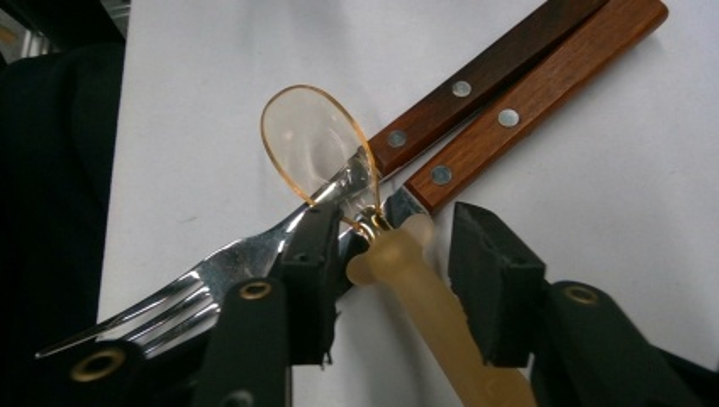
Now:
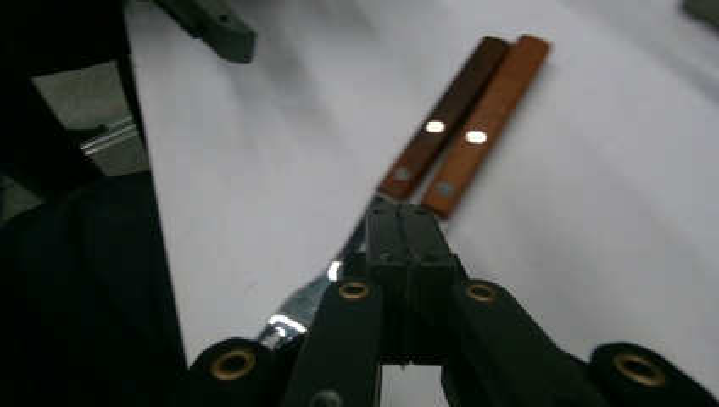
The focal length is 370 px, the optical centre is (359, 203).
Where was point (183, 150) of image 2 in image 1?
[167, 35]
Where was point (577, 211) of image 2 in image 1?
[605, 253]
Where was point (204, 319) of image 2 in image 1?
[131, 242]
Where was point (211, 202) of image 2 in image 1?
[177, 108]
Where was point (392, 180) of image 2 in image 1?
[381, 143]
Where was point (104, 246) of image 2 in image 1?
[91, 120]
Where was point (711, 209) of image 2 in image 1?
out of view
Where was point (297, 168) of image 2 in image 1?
[283, 94]
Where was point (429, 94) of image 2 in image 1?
[475, 41]
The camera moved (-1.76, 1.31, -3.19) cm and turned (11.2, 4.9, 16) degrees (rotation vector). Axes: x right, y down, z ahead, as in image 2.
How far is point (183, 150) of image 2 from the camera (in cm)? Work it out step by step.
Same point in image 1: (167, 35)
Lens distortion: small
Without the rotation = (167, 35) rotated by (-11.2, -4.9, -16) degrees = (107, 171)
Disparity in x = 107 − 183 = -76 px
Pixels from centre = 107 − 359 = -252 px
Depth = (focal length × move right − pixels from centre × move ahead) ÷ disparity = (370 × (-1.76) − (-252) × (-3.19)) ÷ (-76) = (-651.2 − 803.88) ÷ (-76) = -1455.08 ÷ (-76) = 19.1 cm
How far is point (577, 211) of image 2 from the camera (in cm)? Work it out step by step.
Same point in image 1: (605, 253)
Lens distortion: small
Without the rotation = (605, 253) rotated by (-11.2, -4.9, -16) degrees = (582, 259)
Disparity in y = 259 − 211 = 48 px
Pixels from centre = 259 − 203 = 56 px
Depth = (focal length × move down − pixels from centre × move ahead) ÷ disparity = (370 × 1.31 − 56 × (-3.19)) ÷ 48 = (484.7 − (-178.64)) ÷ 48 = 663.34 ÷ 48 = 13.8 cm
